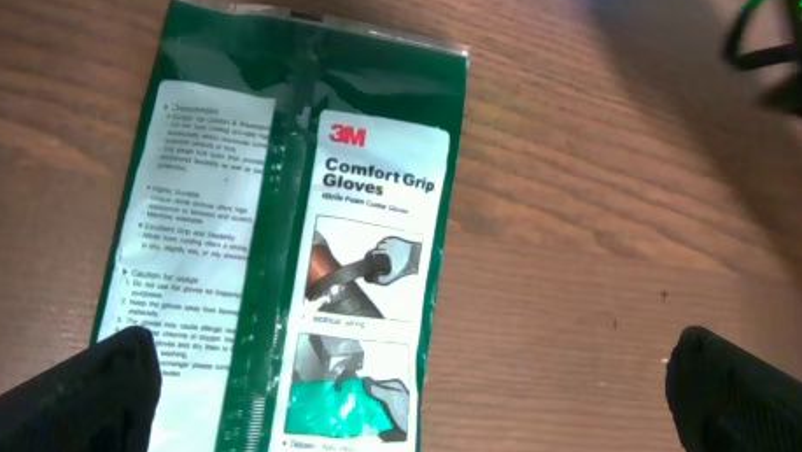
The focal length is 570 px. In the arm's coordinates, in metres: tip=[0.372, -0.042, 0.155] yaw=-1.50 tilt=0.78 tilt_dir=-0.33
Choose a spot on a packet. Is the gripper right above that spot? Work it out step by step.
Packet: pixel (274, 270)
Going straight down, the gripper lands at: (273, 324)
Offset right in the picture ≈ -0.002 m
Offset up in the picture ≈ 0.021 m
Picture right, in the arm's axes = (cos(yaw), sin(yaw)) = (cos(-1.50), sin(-1.50)) = (0.071, -0.997)
Picture up, in the arm's axes = (-sin(yaw), cos(yaw)) = (0.997, 0.071)
Move = offset right × picture right + offset up × picture up = -0.002 × (0.071, -0.997) + 0.021 × (0.997, 0.071) = (0.021, 0.003) m
Target = tip + move = (0.372, -0.042) + (0.021, 0.003) = (0.393, -0.039) m
Distance to move = √(0.021² + 0.003²) = 0.021 m
Lined up (within 0.02 m)? 0.021 ≥ 0.02, so no
